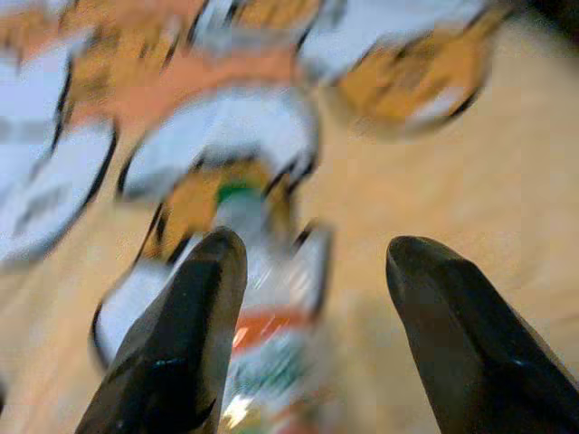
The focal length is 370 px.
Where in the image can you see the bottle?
[262,307]

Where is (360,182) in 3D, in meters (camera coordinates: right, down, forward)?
(0.044, -0.020, 0.232)

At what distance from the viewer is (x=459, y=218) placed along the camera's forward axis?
206 millimetres

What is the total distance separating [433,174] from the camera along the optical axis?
0.228m

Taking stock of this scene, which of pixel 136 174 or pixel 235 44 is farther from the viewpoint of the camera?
pixel 235 44

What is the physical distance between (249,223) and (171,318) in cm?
15.6

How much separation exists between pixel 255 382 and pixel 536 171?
20.0 cm

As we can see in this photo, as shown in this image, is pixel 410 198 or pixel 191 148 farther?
pixel 191 148

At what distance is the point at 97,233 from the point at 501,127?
27.6 centimetres

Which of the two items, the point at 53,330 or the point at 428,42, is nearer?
the point at 53,330

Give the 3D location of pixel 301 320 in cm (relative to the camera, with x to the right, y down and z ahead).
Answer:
(0.6, 5.1, 17.7)

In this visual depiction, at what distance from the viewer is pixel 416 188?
0.223 metres

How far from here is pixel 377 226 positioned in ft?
0.688

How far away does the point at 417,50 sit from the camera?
1.036 ft

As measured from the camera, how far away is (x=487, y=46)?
11.99 inches

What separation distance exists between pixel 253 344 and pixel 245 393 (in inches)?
0.84

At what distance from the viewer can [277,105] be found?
0.967 ft

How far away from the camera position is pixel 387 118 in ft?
0.873
